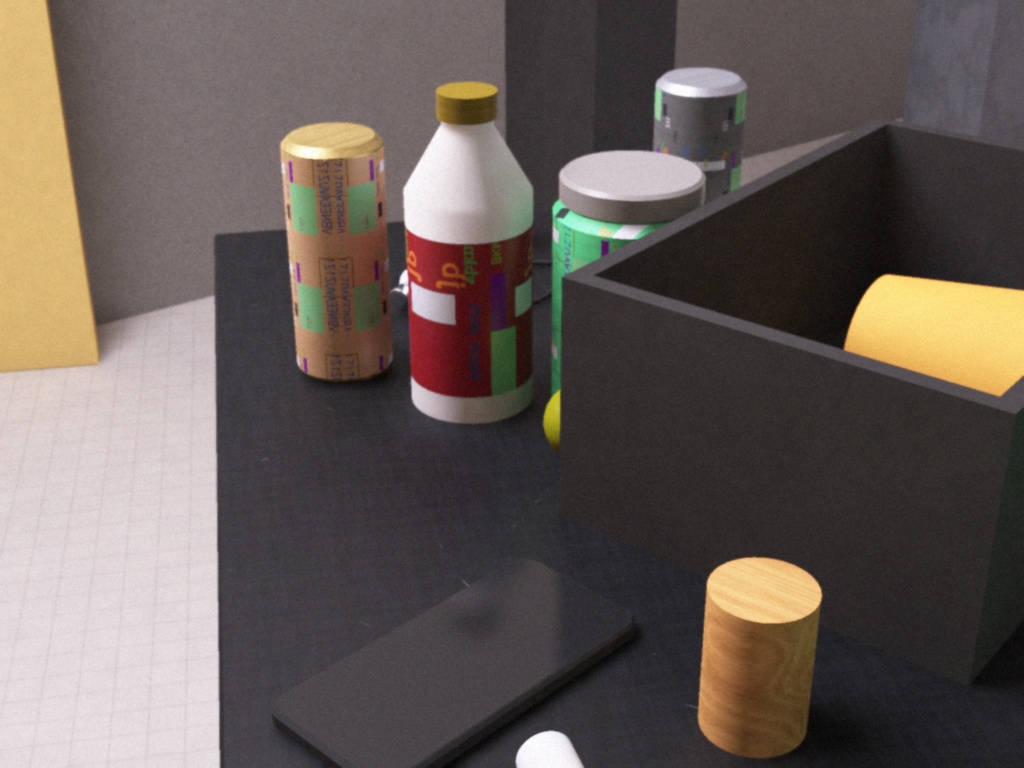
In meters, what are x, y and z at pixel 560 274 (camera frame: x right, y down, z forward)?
(0.024, -0.055, 0.726)

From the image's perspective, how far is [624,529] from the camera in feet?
2.145

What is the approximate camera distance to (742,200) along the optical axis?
2.332 ft

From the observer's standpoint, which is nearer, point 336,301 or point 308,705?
point 308,705

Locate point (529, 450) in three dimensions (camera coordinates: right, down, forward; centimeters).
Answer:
(0.9, 3.3, 73.2)

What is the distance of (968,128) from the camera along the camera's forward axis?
202.2 cm

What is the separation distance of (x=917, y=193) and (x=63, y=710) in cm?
145.4

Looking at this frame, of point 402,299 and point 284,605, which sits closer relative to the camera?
point 284,605

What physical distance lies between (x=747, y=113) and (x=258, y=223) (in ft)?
4.725

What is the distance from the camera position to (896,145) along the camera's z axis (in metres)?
0.820

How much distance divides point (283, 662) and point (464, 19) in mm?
2801

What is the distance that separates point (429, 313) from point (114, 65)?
7.396 feet

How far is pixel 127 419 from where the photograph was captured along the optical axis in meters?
2.614

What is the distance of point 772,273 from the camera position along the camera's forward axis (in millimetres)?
759

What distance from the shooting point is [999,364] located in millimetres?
657

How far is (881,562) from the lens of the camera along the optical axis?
57.1 centimetres

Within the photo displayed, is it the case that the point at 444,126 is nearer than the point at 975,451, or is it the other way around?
the point at 975,451
